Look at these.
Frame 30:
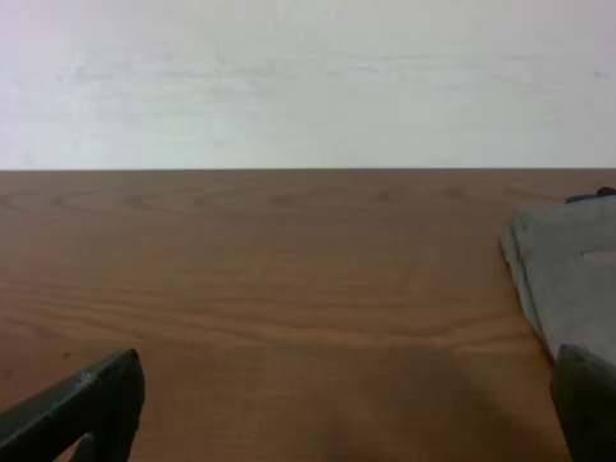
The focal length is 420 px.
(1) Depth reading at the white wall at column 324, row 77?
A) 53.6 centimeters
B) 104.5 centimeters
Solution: A) 53.6 centimeters
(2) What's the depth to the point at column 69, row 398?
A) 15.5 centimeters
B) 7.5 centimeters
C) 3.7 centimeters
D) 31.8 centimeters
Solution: B) 7.5 centimeters
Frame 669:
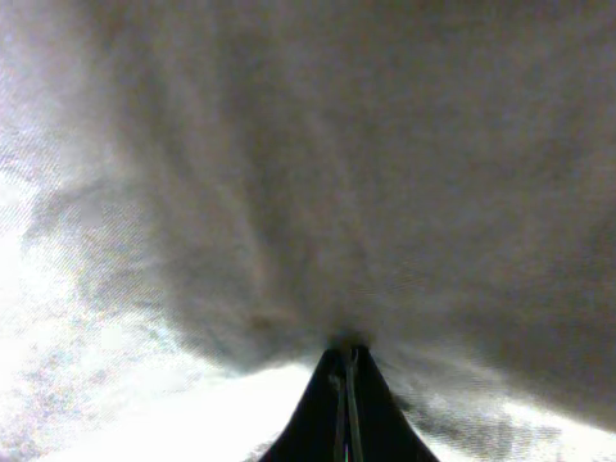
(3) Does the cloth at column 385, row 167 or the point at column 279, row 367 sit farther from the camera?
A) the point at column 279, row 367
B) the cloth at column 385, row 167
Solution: A) the point at column 279, row 367
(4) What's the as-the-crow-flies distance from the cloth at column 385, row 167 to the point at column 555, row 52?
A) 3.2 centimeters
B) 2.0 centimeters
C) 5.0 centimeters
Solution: A) 3.2 centimeters
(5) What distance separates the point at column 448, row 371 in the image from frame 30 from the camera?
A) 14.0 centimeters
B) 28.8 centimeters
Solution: B) 28.8 centimeters
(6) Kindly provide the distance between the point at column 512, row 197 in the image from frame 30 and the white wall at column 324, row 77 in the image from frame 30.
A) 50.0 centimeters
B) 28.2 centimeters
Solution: B) 28.2 centimeters
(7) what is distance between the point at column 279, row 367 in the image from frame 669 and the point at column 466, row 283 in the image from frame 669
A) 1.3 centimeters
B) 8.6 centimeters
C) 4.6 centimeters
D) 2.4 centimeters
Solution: C) 4.6 centimeters
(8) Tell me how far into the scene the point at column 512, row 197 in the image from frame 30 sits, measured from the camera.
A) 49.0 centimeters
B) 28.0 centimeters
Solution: A) 49.0 centimeters
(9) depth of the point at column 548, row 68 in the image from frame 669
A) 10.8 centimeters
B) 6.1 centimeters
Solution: B) 6.1 centimeters
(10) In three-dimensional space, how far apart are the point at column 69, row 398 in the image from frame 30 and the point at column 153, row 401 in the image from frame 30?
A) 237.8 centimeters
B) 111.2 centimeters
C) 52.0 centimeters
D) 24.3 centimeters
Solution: D) 24.3 centimeters
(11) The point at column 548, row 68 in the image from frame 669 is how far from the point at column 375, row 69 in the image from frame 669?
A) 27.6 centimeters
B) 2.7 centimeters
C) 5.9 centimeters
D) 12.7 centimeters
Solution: B) 2.7 centimeters
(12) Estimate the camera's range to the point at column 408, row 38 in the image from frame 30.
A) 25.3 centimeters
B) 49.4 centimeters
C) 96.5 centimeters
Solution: B) 49.4 centimeters
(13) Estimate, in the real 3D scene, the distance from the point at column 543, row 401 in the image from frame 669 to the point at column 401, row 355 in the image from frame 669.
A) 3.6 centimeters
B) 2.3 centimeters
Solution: A) 3.6 centimeters
